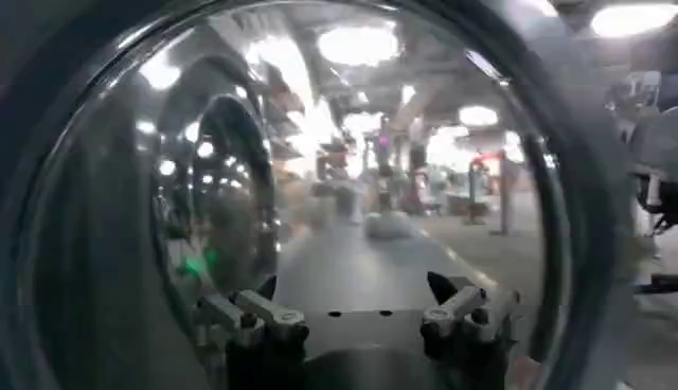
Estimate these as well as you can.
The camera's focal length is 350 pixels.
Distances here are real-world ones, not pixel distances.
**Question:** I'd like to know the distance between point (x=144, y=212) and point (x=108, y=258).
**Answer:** approx. 70 millimeters

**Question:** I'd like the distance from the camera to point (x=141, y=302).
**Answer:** approx. 435 millimeters

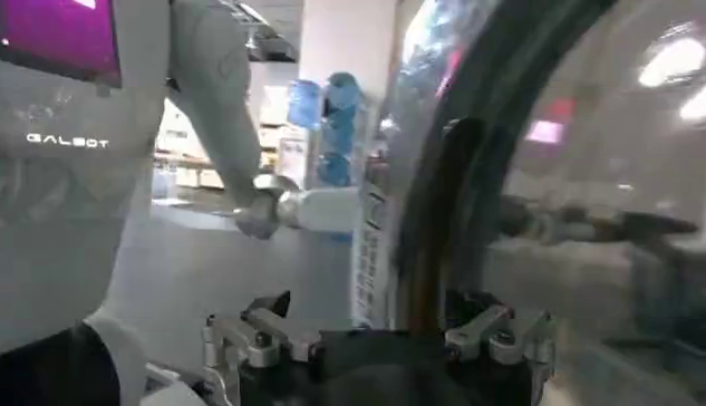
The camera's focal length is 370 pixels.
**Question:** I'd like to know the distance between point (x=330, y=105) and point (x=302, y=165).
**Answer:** approx. 638 millimeters

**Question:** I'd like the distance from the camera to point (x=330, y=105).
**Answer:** approx. 3578 millimeters

